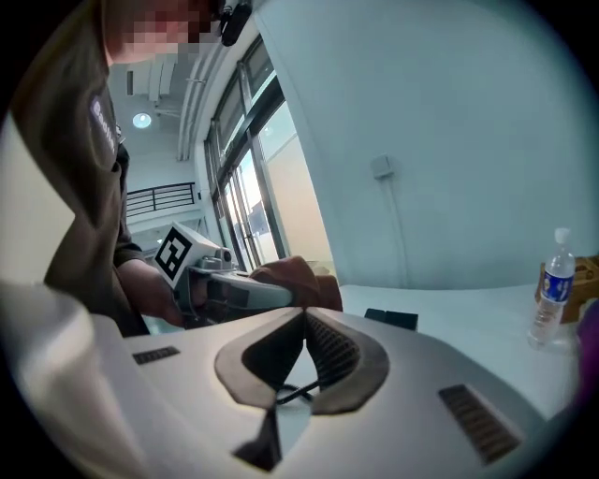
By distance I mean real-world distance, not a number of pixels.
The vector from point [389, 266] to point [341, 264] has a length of 252 mm.
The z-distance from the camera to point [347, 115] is 524 mm.
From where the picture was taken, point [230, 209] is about 2479 mm away.
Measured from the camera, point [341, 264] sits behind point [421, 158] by 356 mm.
